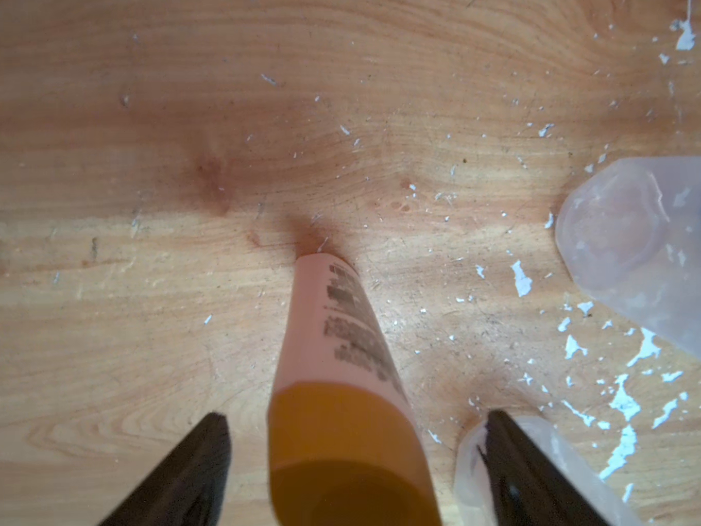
Within 4.1 centimetres, is the end effector aimed at the yellow-capped bottle at (338, 341)? Reply YES or NO. -> YES
